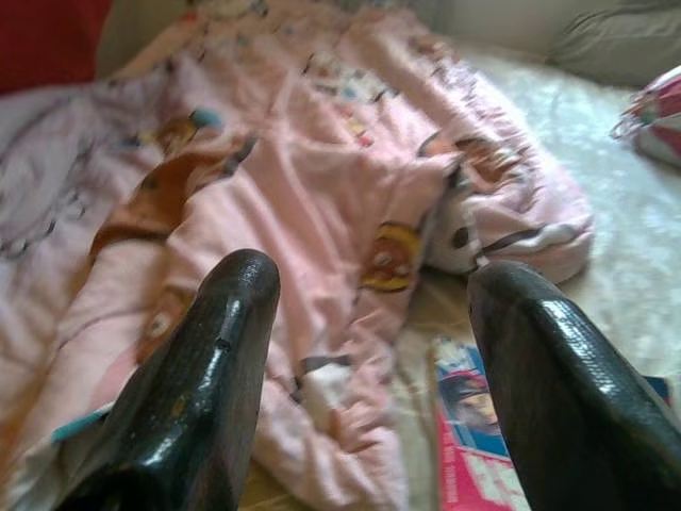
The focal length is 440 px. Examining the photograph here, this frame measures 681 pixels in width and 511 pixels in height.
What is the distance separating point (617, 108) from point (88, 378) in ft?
3.999

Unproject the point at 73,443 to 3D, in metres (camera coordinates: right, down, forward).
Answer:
(-0.129, 0.090, 0.207)

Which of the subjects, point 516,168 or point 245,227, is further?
point 516,168

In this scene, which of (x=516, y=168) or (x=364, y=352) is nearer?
(x=364, y=352)

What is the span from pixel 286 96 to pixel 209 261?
46.3 cm

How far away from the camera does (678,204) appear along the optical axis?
0.716m

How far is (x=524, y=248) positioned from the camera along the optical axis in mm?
448

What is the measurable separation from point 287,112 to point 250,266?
1.939 feet

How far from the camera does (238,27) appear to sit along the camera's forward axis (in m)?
0.901

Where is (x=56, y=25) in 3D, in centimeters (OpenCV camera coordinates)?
(-33.1, -26.9, 49.6)

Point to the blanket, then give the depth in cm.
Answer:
(320,213), 39.6 cm

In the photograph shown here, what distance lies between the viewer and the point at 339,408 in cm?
29.7

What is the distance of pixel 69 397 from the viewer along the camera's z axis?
0.210 m

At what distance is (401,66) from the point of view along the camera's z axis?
0.855m

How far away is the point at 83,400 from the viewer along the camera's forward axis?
0.692 ft

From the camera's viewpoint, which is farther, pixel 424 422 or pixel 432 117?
pixel 432 117

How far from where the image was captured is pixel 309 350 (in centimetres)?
31.6

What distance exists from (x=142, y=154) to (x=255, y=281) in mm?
472
